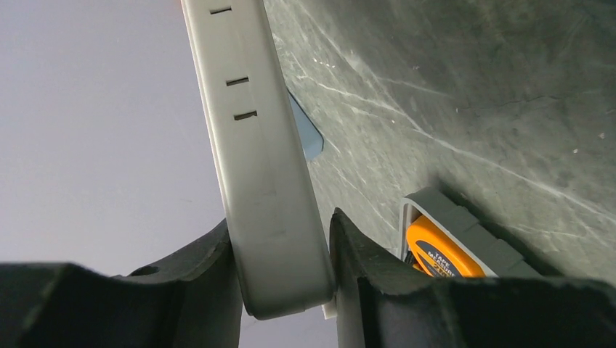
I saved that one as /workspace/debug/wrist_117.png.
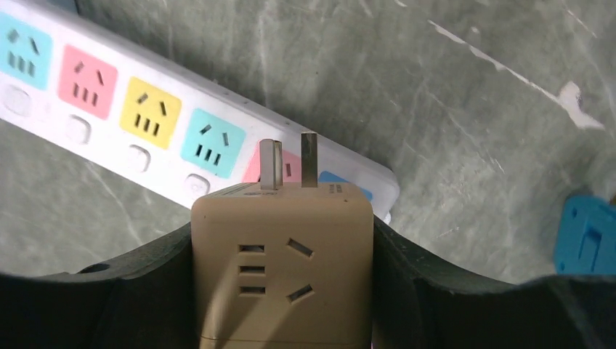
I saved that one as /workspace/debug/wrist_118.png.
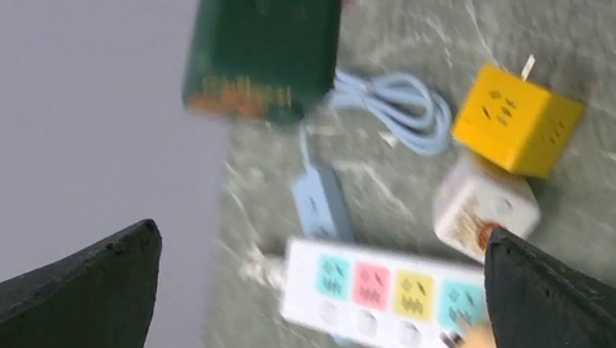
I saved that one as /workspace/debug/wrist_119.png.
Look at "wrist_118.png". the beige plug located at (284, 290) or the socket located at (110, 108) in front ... beige plug
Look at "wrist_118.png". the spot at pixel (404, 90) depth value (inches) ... 7.7
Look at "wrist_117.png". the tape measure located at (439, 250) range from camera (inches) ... 6.9
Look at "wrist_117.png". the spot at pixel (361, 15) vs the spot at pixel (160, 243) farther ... spot at pixel (160, 243)
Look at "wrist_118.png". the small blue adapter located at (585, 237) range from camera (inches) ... 6.7
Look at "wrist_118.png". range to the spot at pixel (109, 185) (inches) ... 10.9
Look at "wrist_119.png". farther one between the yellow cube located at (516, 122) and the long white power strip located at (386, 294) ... long white power strip
